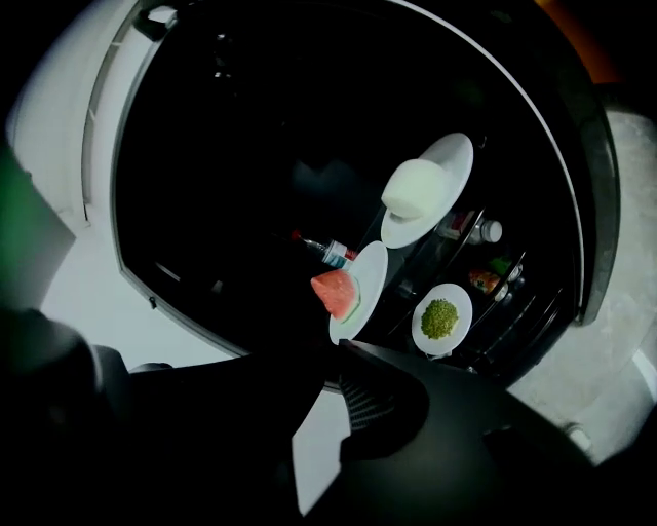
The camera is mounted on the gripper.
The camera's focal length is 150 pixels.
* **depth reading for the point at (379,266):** 182 mm
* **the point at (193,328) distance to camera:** 147 mm
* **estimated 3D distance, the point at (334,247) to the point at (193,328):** 310 mm
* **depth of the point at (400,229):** 171 mm
